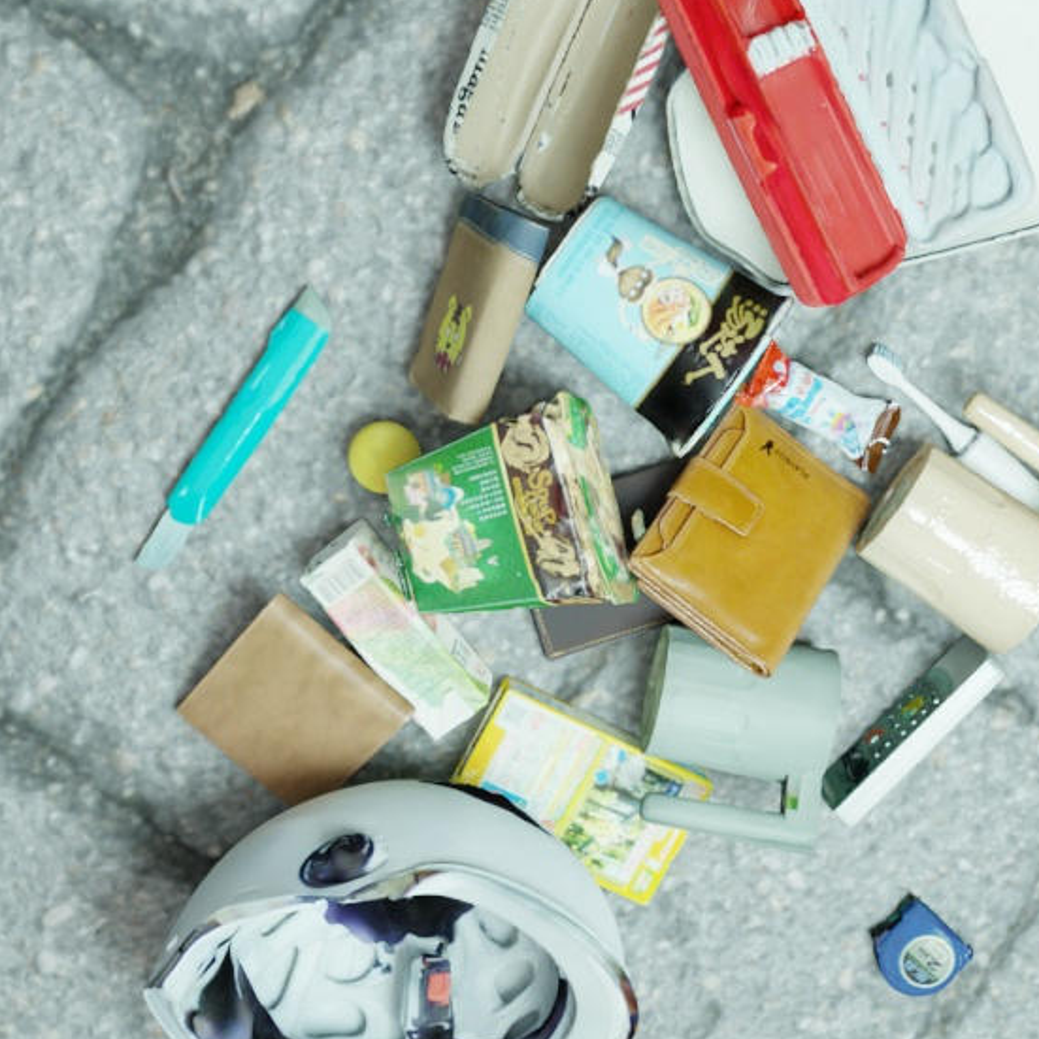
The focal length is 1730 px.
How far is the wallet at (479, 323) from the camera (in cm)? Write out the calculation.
Edge pixels: (512, 209), (436, 409)
Actual size ≈ 11.6 cm
Apparent size = √((512 − 436)² + (409 − 209)²) = 214 px
Depth = focal length × actual size ÷ apparent size = 1730 × 11.6 ÷ 214 = 93.8 cm
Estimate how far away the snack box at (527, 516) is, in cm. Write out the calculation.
Edge pixels: (398, 548), (617, 500)
Actual size ≈ 12.2 cm
Apparent size = √((617 − 398)² + (548 − 500)²) = 224 px
Depth = focal length × actual size ÷ apparent size = 1730 × 12.2 ÷ 224 = 94.2 cm
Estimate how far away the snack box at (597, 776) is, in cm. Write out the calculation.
Edge pixels: (473, 736), (682, 847)
Actual size ≈ 14.1 cm
Apparent size = √((682 − 473)² + (847 − 736)²) = 237 px
Depth = focal length × actual size ÷ apparent size = 1730 × 14.1 ÷ 237 = 102.9 cm
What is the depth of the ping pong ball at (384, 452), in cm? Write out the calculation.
Edge pixels: (403, 425), (355, 481)
Actual size ≈ 4.2 cm
Apparent size = √((403 − 355)² + (481 − 425)²) = 74 px
Depth = focal length × actual size ÷ apparent size = 1730 × 4.2 ÷ 74 = 98.2 cm
